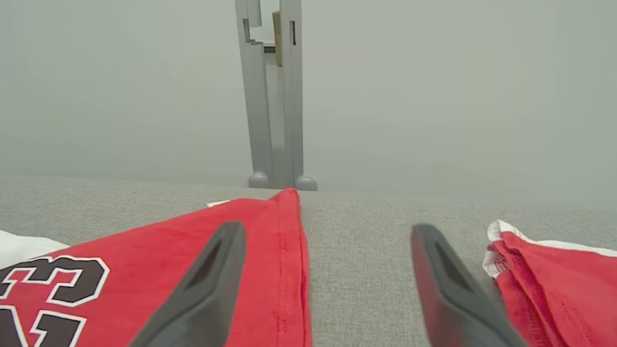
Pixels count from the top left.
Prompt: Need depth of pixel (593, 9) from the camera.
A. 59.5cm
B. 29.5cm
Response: A. 59.5cm

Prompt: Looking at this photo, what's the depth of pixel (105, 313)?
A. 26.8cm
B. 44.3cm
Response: A. 26.8cm

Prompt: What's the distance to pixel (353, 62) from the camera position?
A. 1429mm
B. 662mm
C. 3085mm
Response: B. 662mm

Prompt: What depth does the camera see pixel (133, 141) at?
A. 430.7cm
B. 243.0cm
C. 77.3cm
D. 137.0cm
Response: C. 77.3cm

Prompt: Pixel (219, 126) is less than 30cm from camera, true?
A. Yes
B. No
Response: B. No

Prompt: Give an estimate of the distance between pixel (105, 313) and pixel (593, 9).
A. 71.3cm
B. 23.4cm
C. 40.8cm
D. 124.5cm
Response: A. 71.3cm

